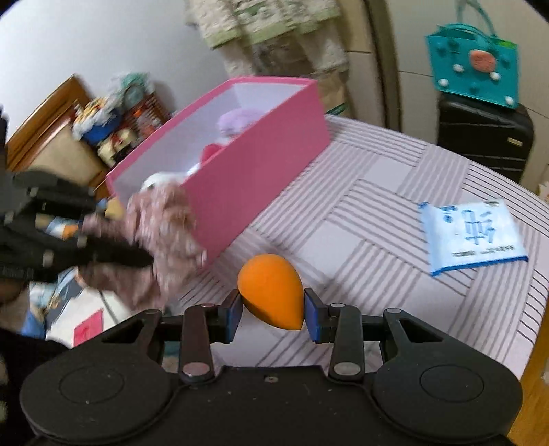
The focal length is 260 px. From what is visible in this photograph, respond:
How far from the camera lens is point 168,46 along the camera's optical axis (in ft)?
3.294

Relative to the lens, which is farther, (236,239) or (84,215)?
(236,239)

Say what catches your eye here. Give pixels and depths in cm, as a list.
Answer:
- striped tablecloth (395, 213): 26.0 cm
- pink storage box (261, 168): 28.9 cm
- blue-and-white wet-wipe pack (474, 237): 19.4 cm
- orange teardrop makeup sponge (271, 295): 14.1 cm

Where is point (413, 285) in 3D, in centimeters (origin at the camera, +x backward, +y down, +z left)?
(-20.9, 4.5, -13.2)

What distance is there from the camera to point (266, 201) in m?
0.322

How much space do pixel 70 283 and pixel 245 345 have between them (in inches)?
37.42

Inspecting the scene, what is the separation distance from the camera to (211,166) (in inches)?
9.52

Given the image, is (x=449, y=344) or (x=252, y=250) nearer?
(x=449, y=344)

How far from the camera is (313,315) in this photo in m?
0.119

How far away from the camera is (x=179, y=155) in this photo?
1.338 feet

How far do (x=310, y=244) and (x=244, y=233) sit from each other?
8.5 centimetres

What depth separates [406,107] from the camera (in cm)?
85.4

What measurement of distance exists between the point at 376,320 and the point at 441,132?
2.691 ft

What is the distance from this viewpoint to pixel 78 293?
2.376 ft

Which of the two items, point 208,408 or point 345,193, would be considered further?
point 345,193

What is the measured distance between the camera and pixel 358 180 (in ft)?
0.998

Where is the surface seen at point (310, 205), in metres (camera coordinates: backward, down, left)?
(-0.305, -0.039, -0.047)

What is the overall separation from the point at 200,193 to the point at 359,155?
22.2 cm
